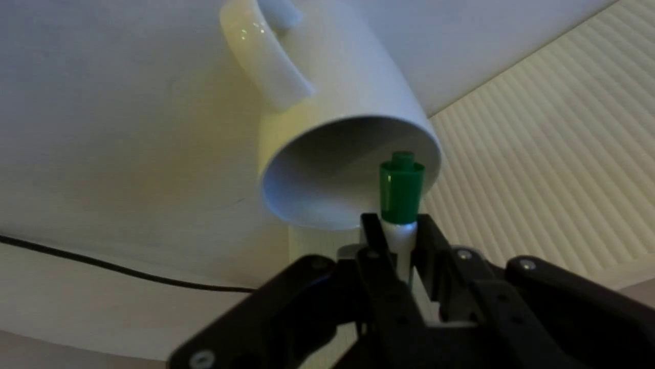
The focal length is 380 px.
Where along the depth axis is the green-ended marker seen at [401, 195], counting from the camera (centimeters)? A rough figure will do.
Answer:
15 cm.
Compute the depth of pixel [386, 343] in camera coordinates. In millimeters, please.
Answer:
78 mm.
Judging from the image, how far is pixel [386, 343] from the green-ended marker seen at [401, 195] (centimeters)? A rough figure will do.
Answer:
8 cm.
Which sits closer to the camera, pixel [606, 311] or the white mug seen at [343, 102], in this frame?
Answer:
Pixel [606, 311].
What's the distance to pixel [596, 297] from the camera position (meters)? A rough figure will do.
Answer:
0.10 m.
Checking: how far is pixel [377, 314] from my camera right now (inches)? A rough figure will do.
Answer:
4 in.
